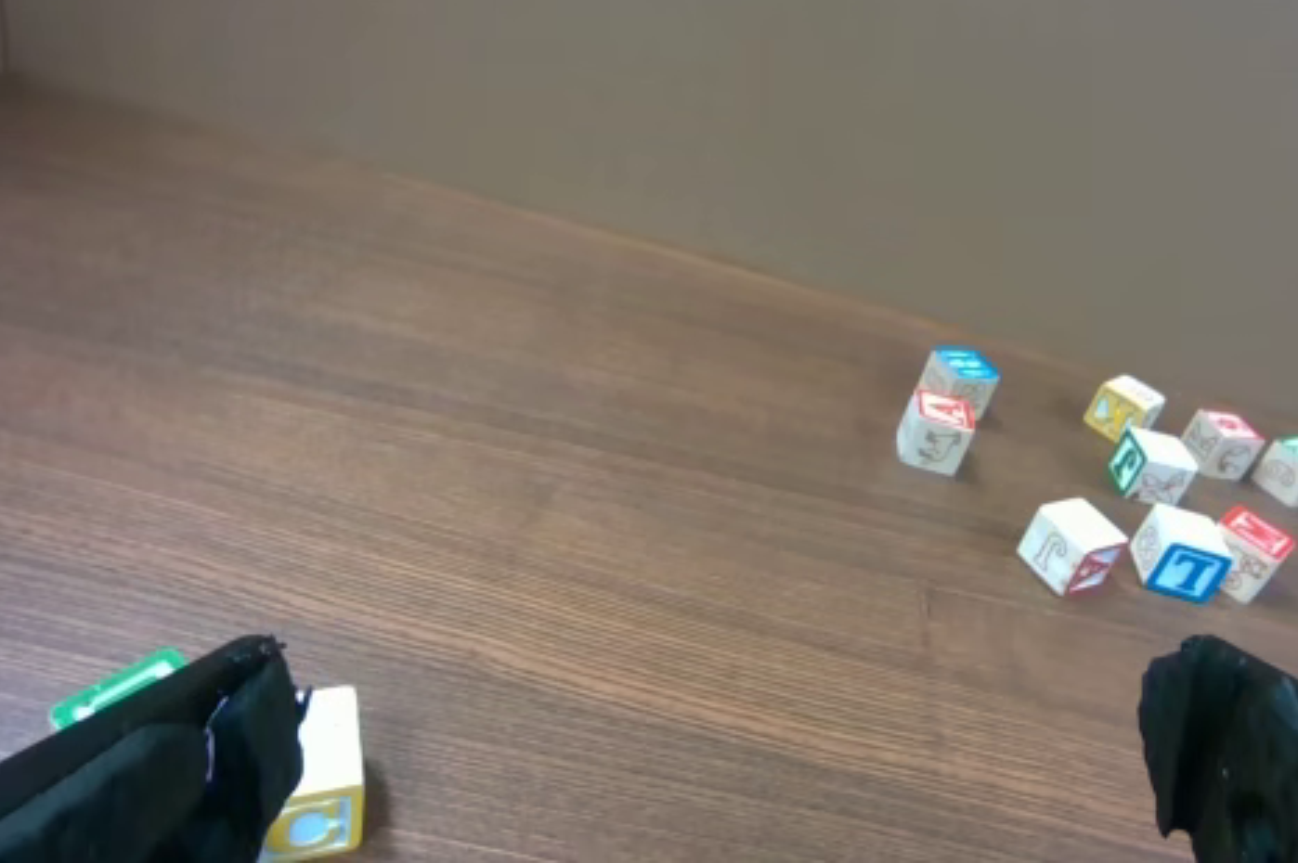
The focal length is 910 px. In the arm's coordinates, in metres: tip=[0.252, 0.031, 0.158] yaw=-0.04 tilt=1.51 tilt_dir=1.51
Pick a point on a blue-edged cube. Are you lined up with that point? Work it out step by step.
Blue-edged cube: pixel (962, 374)
Where the gripper would land if lowered straight down: below the image
Gap right in the image ≈ 0.164 m
Gap up in the image ≈ 0.363 m
Image right, in the arm's axes = (cos(yaw), sin(yaw)) = (cos(-0.04), sin(-0.04)) = (0.999, -0.040)
Image up, in the arm's axes = (-sin(yaw), cos(yaw)) = (0.040, 0.999)
Move = gap right · image right + gap up · image up = 0.164 · (0.999, -0.040) + 0.363 · (0.040, 0.999) = (0.178, 0.356) m
Goal = tip + move = (0.252, 0.031) + (0.178, 0.356) = (0.430, 0.387) m
Length of the move = √(0.178² + 0.356²) = 0.398 m
Lined up (within 0.02 m)? 0.398 ≥ 0.02, so no
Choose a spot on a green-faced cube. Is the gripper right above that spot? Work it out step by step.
Green-faced cube: pixel (1154, 469)
Where the gripper would land if lowered straight down: below the image
Gap right in the image ≈ 0.265 m
Gap up in the image ≈ 0.320 m
Image right, in the arm's axes = (cos(yaw), sin(yaw)) = (cos(-0.04), sin(-0.04)) = (0.999, -0.040)
Image up, in the arm's axes = (-sin(yaw), cos(yaw)) = (0.040, 0.999)
Move = gap right · image right + gap up · image up = 0.265 · (0.999, -0.040) + 0.320 · (0.040, 0.999) = (0.278, 0.309) m
Goal = tip + move = (0.252, 0.031) + (0.278, 0.309) = (0.530, 0.340) m
Length of the move = √(0.278² + 0.309²) = 0.416 m
Lined up (within 0.02 m)? 0.416 ≥ 0.02, so no
